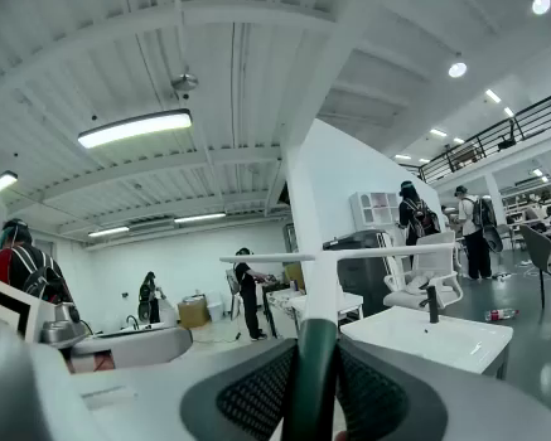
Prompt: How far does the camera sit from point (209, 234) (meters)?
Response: About 5.34 metres

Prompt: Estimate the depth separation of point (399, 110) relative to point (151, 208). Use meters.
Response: About 1.67 metres

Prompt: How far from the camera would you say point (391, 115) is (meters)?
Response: About 6.27 metres

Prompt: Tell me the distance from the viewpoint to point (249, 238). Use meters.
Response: About 5.51 metres

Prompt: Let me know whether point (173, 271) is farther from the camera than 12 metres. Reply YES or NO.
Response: NO

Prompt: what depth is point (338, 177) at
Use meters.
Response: About 3.42 metres

